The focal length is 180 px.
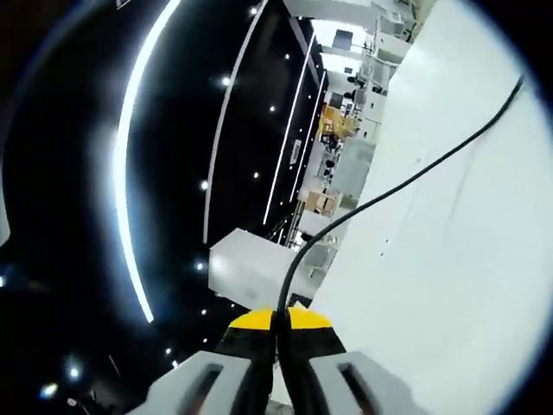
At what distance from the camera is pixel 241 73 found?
239.2 centimetres

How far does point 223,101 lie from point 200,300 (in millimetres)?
4024

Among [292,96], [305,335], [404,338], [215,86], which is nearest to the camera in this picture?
[305,335]

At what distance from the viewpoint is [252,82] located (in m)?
2.784

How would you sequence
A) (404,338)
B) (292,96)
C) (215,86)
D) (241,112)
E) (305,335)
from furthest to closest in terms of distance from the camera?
1. (292,96)
2. (241,112)
3. (215,86)
4. (404,338)
5. (305,335)

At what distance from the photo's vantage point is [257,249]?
3.400 m

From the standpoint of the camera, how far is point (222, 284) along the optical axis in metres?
3.238

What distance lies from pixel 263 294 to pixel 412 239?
304.2 centimetres

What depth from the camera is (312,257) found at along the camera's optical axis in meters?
2.549

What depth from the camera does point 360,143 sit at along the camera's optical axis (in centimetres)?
124.1

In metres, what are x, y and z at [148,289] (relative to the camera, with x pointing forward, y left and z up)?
(2.236, 2.119, -1.127)

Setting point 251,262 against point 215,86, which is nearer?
point 215,86

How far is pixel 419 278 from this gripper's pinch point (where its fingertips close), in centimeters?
21.0

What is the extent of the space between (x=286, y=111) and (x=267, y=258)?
12.848 ft

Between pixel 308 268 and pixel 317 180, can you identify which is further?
pixel 317 180

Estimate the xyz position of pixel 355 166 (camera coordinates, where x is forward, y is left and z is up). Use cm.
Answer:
(130.9, -60.2, 41.9)

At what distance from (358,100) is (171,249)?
478.3 centimetres

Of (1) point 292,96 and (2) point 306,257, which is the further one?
(1) point 292,96

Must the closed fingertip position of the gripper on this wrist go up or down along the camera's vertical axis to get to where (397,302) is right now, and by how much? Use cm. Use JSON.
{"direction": "down", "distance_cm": 8.2}

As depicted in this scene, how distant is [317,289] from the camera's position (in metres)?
2.729

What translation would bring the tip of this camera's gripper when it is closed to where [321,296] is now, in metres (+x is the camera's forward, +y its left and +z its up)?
(0.843, -0.236, -0.393)

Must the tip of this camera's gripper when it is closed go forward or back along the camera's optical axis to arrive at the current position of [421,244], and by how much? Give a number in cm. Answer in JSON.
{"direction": "forward", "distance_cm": 9.9}

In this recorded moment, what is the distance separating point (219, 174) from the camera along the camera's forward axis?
308.5 cm

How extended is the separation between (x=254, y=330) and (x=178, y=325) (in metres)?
4.287

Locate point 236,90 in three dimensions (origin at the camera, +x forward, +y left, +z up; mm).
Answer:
(2522, 743, 2243)

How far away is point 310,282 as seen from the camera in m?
2.837

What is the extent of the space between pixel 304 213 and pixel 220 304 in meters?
2.981
